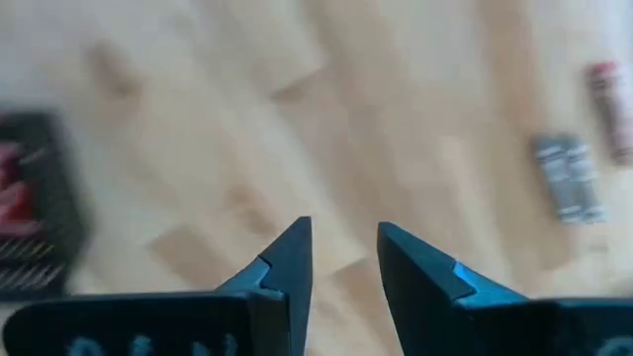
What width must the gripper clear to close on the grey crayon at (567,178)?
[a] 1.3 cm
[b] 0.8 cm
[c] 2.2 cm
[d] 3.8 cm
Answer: [d]
